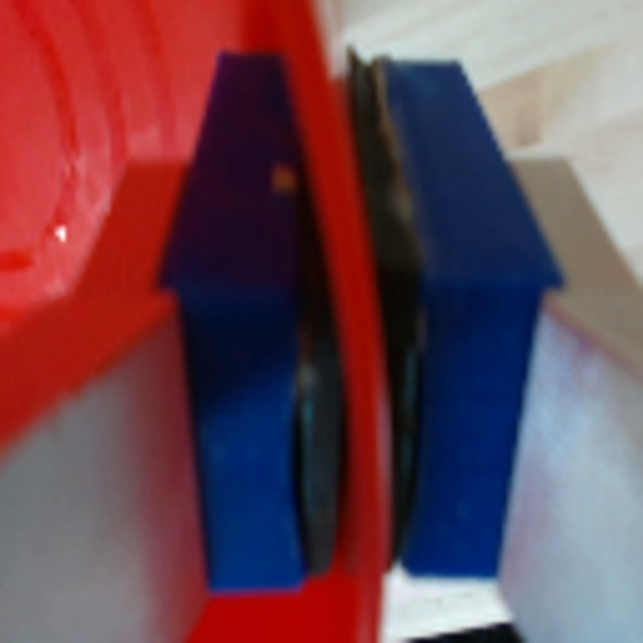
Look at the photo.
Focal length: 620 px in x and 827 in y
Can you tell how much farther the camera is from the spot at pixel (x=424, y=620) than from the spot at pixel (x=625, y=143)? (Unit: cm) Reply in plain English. 24.1 cm.
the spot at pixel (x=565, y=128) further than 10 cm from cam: yes
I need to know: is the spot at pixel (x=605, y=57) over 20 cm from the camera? yes
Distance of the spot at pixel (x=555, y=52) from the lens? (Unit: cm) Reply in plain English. About 34.6 cm.
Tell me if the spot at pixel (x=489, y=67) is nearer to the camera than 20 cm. no
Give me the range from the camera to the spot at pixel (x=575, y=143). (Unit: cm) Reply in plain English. Around 36.9 cm.
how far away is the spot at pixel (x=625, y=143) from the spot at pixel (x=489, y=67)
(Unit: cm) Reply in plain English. It comes to 9.0 cm.
